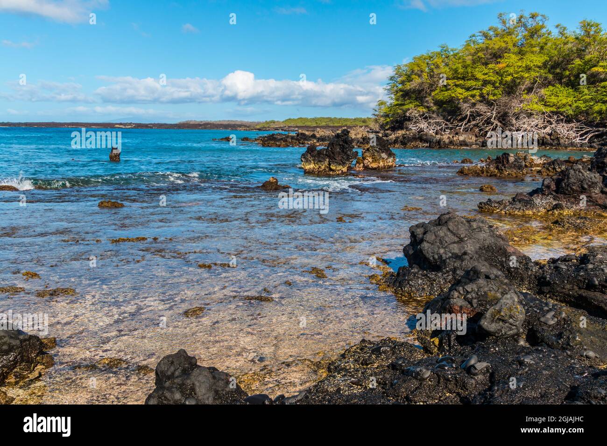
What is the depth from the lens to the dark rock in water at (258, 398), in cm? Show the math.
Edges: (244, 400), (272, 399)
Actual size across the line of sight ≈ 28.5 cm
Apparent size = sqrt((272 - 244)^2 + (400 - 399)^2) = 28 px
Focal length ≈ 430 px
Depth = focal length * actual size / apparent size = 430 * 28.5 / 28 = 437.7 cm
